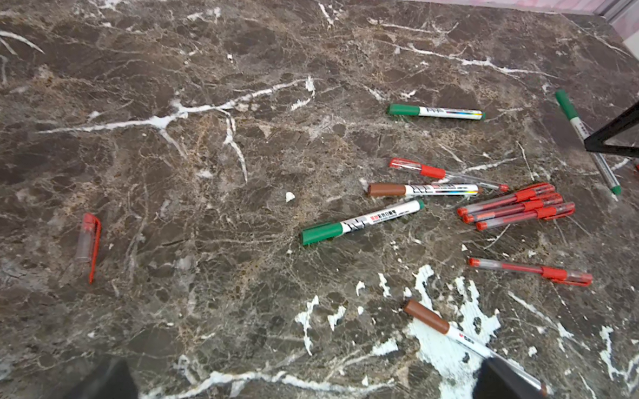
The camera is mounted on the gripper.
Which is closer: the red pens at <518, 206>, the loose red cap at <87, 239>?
the loose red cap
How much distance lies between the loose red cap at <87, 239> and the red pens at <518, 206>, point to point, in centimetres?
43.7 centimetres
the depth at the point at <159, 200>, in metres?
0.313 metres
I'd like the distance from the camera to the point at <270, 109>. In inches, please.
15.3 inches
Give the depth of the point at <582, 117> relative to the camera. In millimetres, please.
560 millimetres
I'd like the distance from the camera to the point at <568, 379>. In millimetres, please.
369 millimetres
